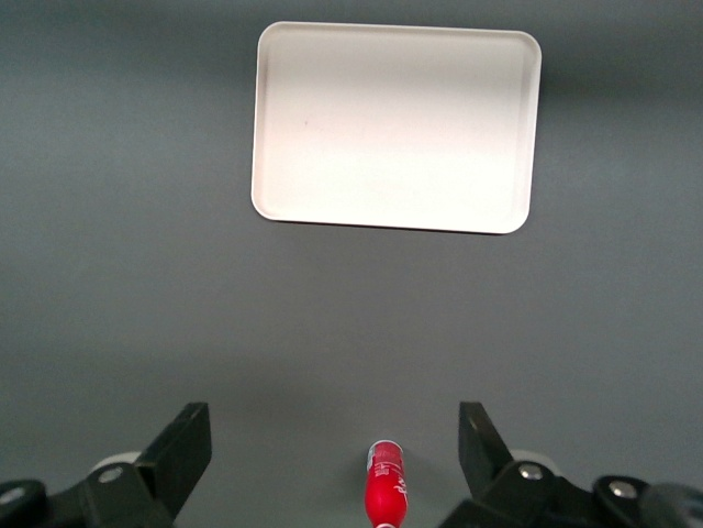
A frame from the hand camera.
1. What is the true 3D distance from pixel 389,165 to pixel 115,174? Give it in inches. A rough figure will do.
Approx. 15 inches.
2. From the camera, how far is pixel 389,165? Give it in inches. A rough figure will do.
Approx. 22 inches.
3. What distance is there between pixel 290,187 and pixel 539,381? Give it in inches. A rough figure will do.
Approx. 17 inches.
4. Need depth of pixel 431,36 from the camera. Give it in inches. A rough figure will do.
Approx. 22 inches.
5. What's the range from the camera to pixel 539,381? Give it in inches. A rough figure will do.
Approx. 23 inches.
